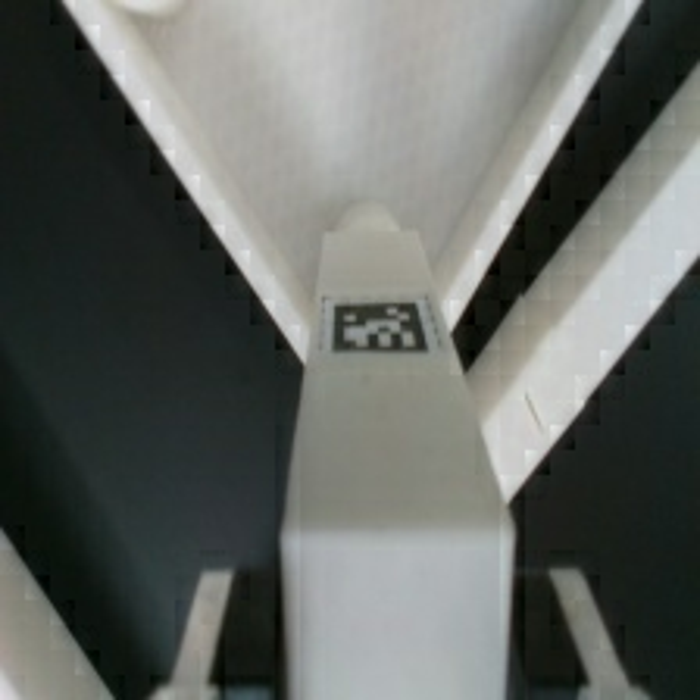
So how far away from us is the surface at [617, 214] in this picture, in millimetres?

181 millimetres, roughly.

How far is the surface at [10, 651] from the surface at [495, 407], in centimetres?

Roughly 19.6 centimetres in a straight line.

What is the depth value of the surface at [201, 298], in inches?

7.8 inches or so.

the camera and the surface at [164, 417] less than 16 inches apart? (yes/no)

Yes

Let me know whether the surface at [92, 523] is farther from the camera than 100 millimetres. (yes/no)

Yes

